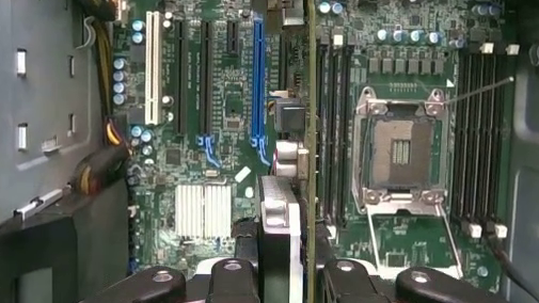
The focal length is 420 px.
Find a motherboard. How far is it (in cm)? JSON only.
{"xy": [411, 35], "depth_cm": 32.7}
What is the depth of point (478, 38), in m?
0.330
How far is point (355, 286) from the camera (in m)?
0.099
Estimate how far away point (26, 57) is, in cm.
21.8
